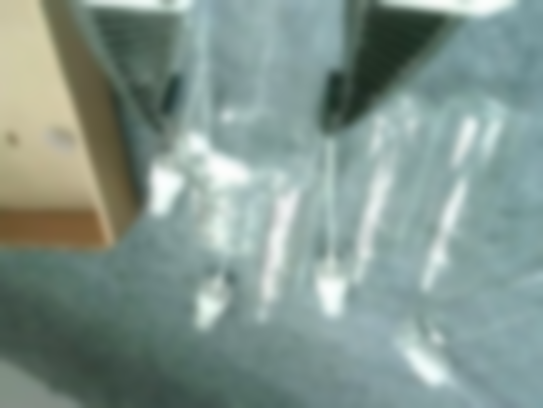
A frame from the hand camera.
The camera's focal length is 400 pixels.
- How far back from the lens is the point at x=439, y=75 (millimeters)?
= 214
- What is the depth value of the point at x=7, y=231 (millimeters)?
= 276
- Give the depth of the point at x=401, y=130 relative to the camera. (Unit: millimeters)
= 230
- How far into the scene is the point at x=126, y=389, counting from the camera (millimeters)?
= 373
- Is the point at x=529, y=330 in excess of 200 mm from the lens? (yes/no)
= yes
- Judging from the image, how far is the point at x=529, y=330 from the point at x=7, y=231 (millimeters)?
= 363
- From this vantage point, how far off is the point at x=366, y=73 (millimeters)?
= 98
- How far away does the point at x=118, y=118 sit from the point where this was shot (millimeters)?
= 254
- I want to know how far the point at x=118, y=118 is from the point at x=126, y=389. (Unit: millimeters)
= 258
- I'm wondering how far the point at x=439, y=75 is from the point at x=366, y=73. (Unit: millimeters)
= 139
